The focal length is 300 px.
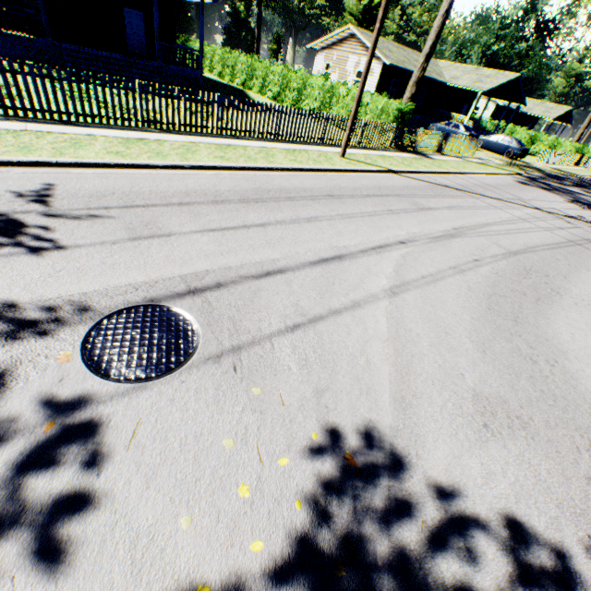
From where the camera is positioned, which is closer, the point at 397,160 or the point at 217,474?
the point at 217,474

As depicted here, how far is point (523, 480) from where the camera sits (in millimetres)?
2846

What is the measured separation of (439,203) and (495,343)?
23.2ft

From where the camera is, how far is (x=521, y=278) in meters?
6.63

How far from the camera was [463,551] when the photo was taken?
7.50 ft

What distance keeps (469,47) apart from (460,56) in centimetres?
211

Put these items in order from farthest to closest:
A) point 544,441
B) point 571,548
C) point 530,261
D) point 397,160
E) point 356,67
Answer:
1. point 356,67
2. point 397,160
3. point 530,261
4. point 544,441
5. point 571,548

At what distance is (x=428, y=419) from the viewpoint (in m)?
3.16

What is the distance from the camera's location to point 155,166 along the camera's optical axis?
7.18 metres

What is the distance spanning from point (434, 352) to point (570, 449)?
1.65 meters

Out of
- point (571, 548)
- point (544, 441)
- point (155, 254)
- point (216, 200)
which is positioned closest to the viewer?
point (571, 548)

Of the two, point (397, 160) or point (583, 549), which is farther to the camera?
point (397, 160)

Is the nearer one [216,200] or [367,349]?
[367,349]

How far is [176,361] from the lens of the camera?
3082mm

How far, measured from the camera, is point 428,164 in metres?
15.1

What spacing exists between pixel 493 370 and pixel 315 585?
11.1 feet

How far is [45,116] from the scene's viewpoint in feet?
26.7

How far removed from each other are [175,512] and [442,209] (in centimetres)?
1041

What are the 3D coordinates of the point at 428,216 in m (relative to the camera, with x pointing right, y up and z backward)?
(3.94, 2.33, -8.73)

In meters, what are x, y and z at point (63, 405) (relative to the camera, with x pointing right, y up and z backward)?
(-1.97, -0.94, -2.51)

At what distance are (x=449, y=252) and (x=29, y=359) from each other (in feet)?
24.6

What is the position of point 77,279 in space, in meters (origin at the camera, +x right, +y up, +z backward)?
(-2.75, 0.20, -3.71)

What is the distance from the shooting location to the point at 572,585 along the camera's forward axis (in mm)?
2260
